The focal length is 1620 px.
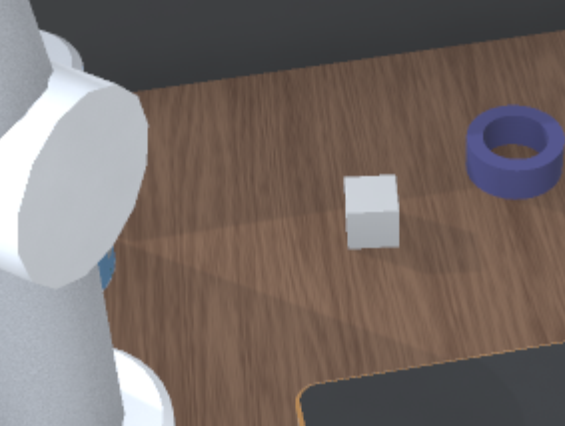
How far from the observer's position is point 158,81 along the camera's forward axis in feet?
2.775

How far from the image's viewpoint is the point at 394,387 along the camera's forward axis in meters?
0.688

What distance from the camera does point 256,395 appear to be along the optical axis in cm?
70.0

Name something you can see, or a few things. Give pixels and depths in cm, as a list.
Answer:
- cube [372, 211]: 74.1 cm

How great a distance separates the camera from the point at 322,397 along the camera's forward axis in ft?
2.251

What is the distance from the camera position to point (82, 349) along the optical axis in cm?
59.2
